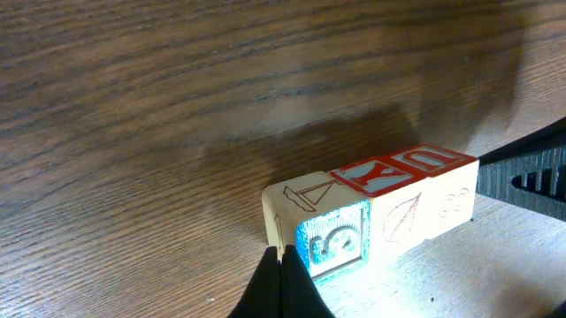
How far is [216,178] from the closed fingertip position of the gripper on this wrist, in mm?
38

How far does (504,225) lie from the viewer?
21.4 cm

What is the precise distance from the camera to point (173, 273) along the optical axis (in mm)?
112

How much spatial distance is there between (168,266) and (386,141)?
0.110 meters

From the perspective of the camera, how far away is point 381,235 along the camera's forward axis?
0.360ft

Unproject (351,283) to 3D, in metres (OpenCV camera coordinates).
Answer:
(0.038, 0.069, 0.160)

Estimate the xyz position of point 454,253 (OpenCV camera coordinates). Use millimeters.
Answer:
(116, 64, 195)

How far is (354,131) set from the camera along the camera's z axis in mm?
129

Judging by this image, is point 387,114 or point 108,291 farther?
point 387,114

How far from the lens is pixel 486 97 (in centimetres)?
16.1

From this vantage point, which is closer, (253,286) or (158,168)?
(253,286)

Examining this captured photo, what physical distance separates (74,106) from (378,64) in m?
0.114

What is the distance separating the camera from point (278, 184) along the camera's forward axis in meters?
0.119

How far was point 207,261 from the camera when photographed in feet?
0.383

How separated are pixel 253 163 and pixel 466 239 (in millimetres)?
170

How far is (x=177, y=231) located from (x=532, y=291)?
0.341m

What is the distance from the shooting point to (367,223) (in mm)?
105

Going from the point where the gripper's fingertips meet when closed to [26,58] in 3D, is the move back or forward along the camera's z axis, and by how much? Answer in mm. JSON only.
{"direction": "back", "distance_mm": 19}

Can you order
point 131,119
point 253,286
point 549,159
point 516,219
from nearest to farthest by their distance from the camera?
point 253,286 < point 131,119 < point 549,159 < point 516,219

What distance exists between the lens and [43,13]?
0.076 metres

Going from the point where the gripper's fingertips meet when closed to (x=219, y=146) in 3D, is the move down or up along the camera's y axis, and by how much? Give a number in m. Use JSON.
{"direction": "up", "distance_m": 0.039}

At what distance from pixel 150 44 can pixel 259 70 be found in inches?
1.42

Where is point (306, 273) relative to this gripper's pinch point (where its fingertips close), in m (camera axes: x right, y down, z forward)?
(0.007, -0.004, -0.020)

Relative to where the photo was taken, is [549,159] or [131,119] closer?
[131,119]

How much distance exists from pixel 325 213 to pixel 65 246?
86mm

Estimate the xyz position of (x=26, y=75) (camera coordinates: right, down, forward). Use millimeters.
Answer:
(-70, -23, 77)

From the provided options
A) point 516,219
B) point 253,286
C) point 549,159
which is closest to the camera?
point 253,286
